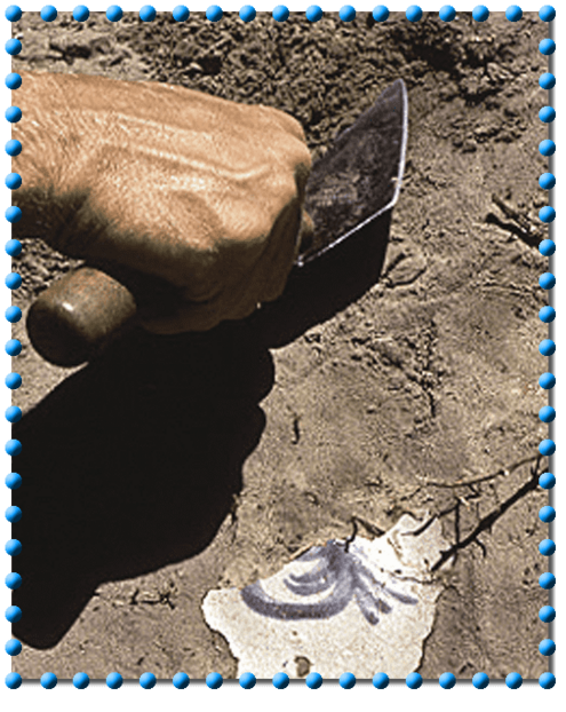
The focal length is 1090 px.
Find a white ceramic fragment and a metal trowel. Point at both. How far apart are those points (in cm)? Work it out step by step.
White ceramic fragment: at (337, 609), depth ≈ 41.3 cm
Metal trowel: at (328, 206), depth ≈ 43.7 cm
Difference in the image plane ≈ 15.6 cm
Depth difference = 43.7 − 41.3 = 2.4 cm
Distance = √(difference in the image plane² + depth difference²) = √(15.6² + 2.4²) = 15.8 cm
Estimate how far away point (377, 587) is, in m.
0.41
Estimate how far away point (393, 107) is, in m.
0.43
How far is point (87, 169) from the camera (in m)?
0.36
